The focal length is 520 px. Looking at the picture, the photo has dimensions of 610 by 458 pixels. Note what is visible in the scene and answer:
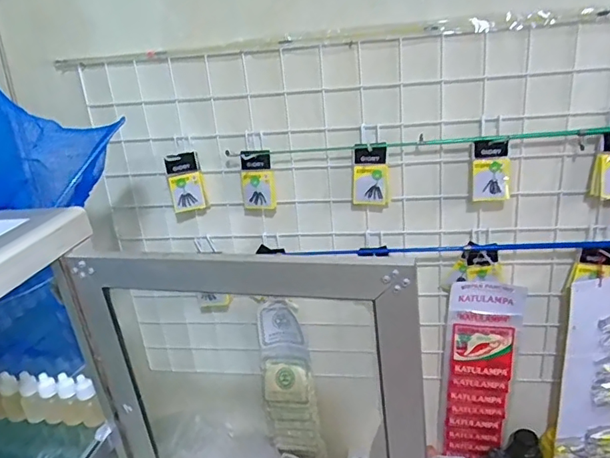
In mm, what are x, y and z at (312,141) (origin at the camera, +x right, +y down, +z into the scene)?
(12, -135, 799)

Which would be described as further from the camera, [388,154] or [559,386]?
[559,386]

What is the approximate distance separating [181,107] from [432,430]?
2.377 ft

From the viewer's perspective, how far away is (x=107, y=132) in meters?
0.591

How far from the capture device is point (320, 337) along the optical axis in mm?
909

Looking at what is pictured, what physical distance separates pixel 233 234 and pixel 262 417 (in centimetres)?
38.6

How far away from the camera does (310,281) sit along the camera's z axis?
382mm

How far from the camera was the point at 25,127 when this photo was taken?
1.890ft

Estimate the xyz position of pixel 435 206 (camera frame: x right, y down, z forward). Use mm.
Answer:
(205, -35, 811)

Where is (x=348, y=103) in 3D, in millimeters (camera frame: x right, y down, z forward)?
(65, -188, 776)

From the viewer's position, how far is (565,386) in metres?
0.844

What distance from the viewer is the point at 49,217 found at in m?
0.440

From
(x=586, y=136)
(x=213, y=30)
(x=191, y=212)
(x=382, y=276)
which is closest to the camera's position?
(x=382, y=276)

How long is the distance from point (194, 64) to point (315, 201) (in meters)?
0.280

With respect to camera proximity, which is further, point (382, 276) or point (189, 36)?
point (189, 36)

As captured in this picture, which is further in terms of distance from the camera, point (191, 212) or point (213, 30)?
point (191, 212)

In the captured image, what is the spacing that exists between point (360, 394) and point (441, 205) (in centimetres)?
38.0

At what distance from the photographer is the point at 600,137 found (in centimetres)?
68.5

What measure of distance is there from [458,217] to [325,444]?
502 millimetres

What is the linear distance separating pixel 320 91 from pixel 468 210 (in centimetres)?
29.4

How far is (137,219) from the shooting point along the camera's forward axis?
892 mm

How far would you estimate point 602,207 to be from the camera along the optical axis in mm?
752

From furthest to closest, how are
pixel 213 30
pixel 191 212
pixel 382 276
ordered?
pixel 191 212 > pixel 213 30 > pixel 382 276
